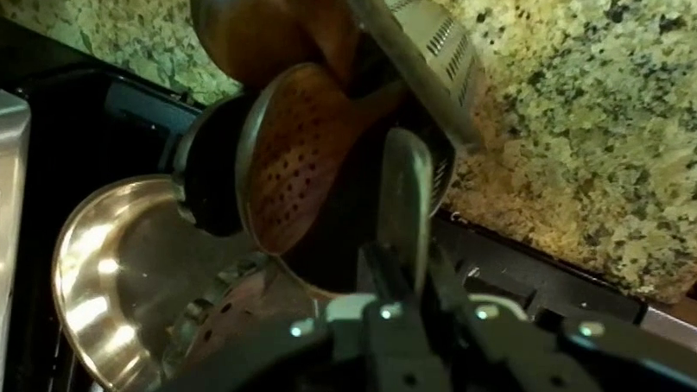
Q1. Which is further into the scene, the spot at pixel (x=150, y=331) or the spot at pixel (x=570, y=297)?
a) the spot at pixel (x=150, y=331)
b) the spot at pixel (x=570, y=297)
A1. a

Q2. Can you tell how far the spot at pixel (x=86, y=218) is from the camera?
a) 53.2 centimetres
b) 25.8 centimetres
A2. a

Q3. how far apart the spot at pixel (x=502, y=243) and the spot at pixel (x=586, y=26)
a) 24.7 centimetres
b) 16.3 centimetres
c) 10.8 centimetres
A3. b

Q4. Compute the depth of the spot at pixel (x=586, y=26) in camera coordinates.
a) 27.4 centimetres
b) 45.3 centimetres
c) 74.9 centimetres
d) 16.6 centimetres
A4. b

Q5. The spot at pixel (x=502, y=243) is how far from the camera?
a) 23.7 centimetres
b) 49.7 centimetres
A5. b

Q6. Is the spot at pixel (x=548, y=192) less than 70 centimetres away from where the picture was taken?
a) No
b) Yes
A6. b

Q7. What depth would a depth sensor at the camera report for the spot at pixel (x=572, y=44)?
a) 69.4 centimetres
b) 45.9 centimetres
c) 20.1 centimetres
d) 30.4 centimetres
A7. b

